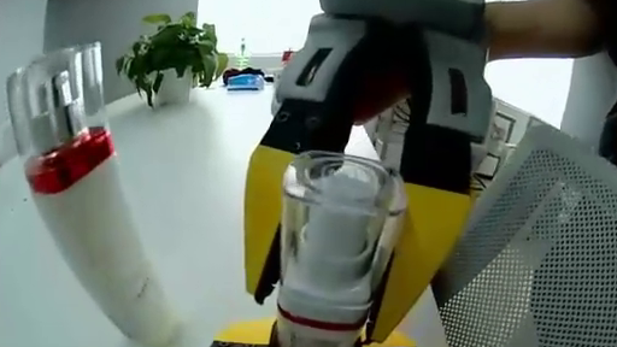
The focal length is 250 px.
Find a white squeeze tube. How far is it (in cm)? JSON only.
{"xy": [331, 210], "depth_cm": 5.7}
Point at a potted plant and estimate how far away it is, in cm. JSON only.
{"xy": [174, 57], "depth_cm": 57.4}
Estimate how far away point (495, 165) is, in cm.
202.1
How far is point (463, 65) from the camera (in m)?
0.08
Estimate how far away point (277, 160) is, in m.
0.08
